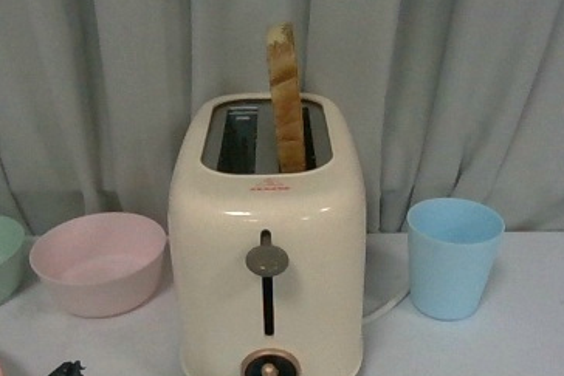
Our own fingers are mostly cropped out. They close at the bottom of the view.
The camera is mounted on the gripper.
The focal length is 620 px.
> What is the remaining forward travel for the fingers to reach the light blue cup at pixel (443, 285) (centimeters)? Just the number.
32.3
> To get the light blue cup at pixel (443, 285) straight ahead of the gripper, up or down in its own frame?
down
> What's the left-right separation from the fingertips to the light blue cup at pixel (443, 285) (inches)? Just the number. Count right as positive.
+5.3
